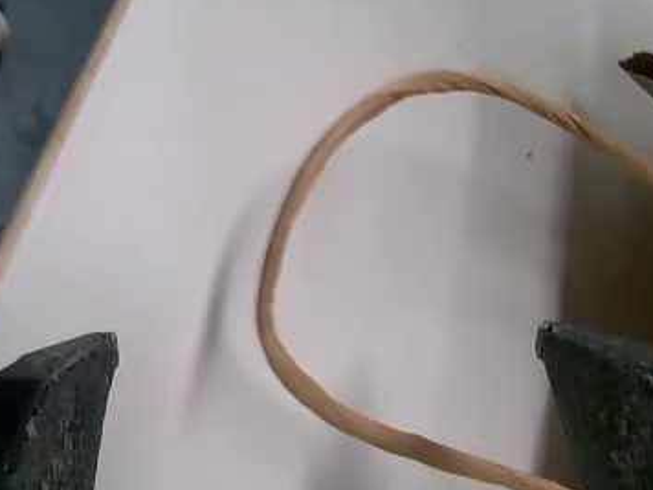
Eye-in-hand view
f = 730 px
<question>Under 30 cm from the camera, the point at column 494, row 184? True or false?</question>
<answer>True.</answer>
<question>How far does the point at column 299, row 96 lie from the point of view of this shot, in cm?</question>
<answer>16.6 cm.</answer>
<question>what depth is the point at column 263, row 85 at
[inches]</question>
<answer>6.4 in.</answer>
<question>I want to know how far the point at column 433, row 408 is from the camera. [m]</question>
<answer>0.157 m.</answer>
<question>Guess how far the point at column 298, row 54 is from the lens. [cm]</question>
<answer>16.9 cm.</answer>
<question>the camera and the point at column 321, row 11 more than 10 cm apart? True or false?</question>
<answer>True.</answer>
